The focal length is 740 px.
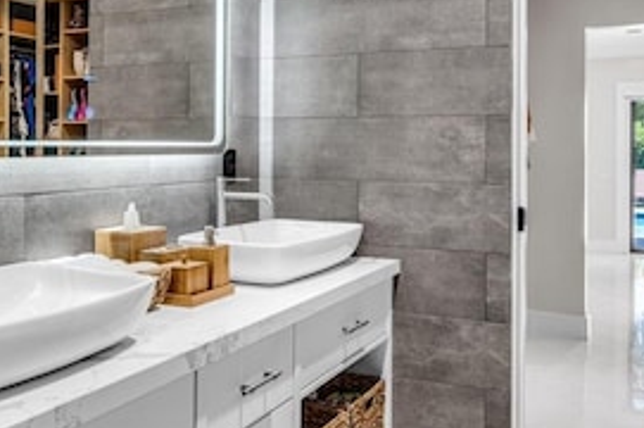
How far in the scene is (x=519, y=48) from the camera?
99.4 inches

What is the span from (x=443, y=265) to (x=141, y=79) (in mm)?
1230

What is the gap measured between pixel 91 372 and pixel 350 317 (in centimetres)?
117

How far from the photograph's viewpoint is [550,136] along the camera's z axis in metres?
5.28

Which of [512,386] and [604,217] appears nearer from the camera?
[512,386]

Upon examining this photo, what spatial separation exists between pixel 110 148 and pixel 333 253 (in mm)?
785

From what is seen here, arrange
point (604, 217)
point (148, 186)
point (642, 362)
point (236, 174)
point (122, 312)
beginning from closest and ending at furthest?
point (122, 312), point (148, 186), point (236, 174), point (642, 362), point (604, 217)

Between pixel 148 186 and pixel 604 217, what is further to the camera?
pixel 604 217

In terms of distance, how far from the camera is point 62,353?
131 centimetres

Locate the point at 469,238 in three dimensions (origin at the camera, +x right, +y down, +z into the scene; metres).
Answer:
(0.52, 0.08, 2.63)

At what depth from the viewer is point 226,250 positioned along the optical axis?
206 cm

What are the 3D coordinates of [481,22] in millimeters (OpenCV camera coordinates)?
(556, -671, 2542)

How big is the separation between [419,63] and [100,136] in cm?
117

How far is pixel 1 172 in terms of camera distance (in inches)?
71.7

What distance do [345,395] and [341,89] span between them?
110 centimetres

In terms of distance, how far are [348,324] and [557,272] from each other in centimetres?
321

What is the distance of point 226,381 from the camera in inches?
68.6

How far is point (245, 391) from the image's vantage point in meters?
1.82

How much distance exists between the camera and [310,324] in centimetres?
215

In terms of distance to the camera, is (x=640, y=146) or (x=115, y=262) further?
(x=640, y=146)

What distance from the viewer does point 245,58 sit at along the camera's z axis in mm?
2803

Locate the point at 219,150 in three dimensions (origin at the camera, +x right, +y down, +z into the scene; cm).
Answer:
(-37, -23, 266)

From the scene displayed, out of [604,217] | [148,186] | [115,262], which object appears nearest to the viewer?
[115,262]
